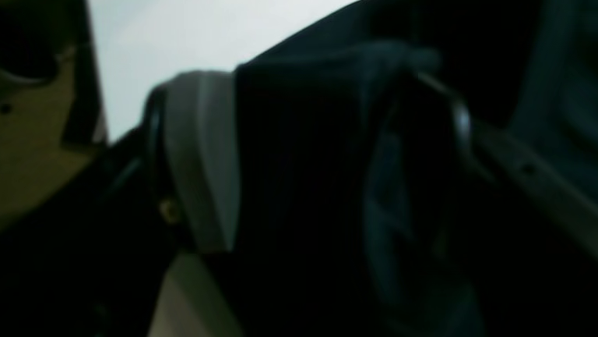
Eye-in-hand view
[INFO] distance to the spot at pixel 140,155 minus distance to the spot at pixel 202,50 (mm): -126
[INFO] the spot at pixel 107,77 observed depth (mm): 203
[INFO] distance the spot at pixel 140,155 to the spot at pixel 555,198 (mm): 73
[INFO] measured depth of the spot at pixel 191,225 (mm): 91
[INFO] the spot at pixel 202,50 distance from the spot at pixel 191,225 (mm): 138
